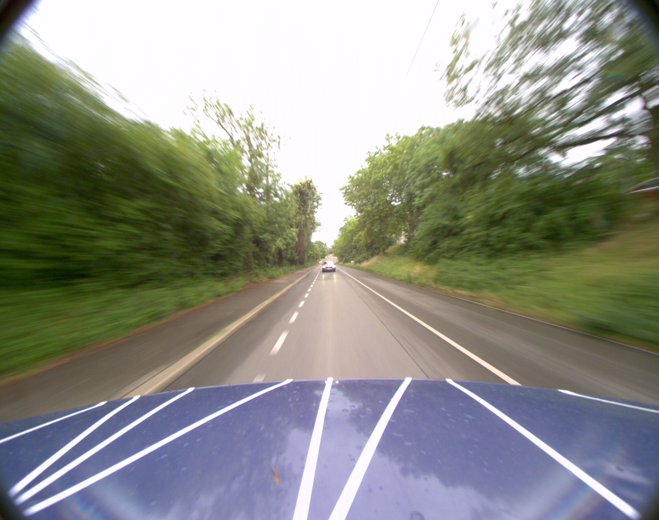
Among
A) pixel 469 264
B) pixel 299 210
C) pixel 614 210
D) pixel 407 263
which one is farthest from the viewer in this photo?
pixel 299 210

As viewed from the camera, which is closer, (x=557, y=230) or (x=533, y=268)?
(x=533, y=268)

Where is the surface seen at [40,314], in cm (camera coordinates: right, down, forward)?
(-495, 89, 395)

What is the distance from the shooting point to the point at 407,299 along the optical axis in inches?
393

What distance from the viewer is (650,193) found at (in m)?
8.90

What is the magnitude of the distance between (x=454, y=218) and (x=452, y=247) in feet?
7.17

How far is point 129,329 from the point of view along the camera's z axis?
4598 millimetres

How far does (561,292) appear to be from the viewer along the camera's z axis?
6.52 metres

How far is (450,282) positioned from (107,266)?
12.5 meters

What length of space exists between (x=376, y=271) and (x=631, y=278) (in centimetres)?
2193

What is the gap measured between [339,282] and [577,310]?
12262 mm

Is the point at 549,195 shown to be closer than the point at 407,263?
Yes

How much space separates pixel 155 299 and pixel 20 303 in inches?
79.0

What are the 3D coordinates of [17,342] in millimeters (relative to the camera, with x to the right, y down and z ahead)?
(-4415, 1120, 3258)

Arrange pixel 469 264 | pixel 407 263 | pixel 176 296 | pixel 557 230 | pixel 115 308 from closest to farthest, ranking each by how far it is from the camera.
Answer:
pixel 115 308 < pixel 176 296 < pixel 557 230 < pixel 469 264 < pixel 407 263

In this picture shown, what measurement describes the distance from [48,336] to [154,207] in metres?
3.08

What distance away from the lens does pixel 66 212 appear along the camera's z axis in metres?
3.90

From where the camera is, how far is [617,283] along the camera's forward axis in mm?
5915

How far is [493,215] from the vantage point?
31.8 ft

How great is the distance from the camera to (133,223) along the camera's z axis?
15.9 ft

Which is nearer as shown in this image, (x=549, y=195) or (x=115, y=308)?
(x=115, y=308)

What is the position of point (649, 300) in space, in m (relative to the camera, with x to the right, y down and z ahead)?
(6.37, 0.76, 4.63)

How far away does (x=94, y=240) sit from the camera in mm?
4224
